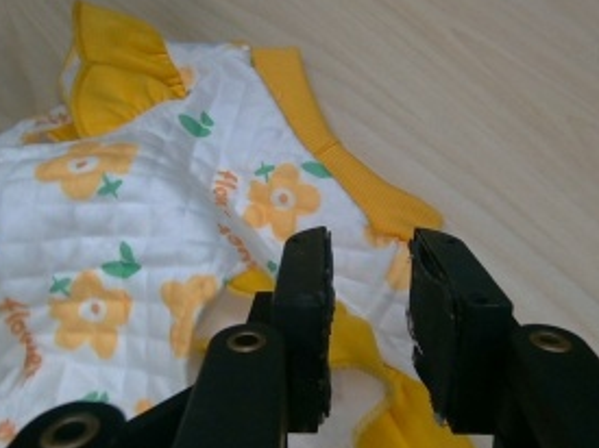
**Estimate the distance between the camera and the spot at pixel column 436, row 307. Give it in millimeters.**
80 mm

**Estimate the distance between the camera and the spot at pixel column 70, row 175. Give it in millimeters.**
153 mm

**Estimate the distance between the camera and the spot at pixel column 408, row 394. Give it in millimeters.**
144 mm

**Estimate the distance between the camera and the spot at pixel column 279, row 218. Give it in millimeters.**
180 mm

**Estimate the distance between the camera and the spot at pixel column 401, row 144. Give it in millimeters.**
209 mm

